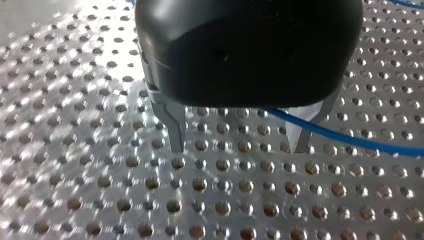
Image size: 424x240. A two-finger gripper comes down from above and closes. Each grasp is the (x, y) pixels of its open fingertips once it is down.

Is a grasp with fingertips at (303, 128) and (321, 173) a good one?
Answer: Yes

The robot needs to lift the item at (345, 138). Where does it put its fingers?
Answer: [[272, 165], [364, 125]]

